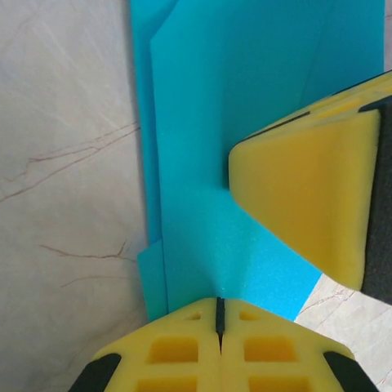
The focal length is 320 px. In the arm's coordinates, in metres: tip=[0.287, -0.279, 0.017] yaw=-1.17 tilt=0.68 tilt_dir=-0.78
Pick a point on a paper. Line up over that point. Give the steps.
Paper: at (222, 122)
Where the gripper would land: (214, 313)
Offset right in the image ≈ 0.002 m
Offset up in the image ≈ 0.056 m
Image right, in the arm's axes = (cos(yaw), sin(yaw)) = (cos(-1.17), sin(-1.17)) = (0.390, -0.921)
Image up, in the arm's axes = (-sin(yaw), cos(yaw)) = (0.921, 0.390)
Move = offset right × image right + offset up × image up = 0.002 × (0.390, -0.921) + 0.056 × (0.921, 0.390) = (0.052, 0.020) m
Target = tip + move = (0.287, -0.279) + (0.052, 0.020) = (0.339, -0.259) m
Length of the move = √(0.052² + 0.020²) = 0.056 m
Lined up before the move (within 0.02 m)? 0.056 ≥ 0.02, so no
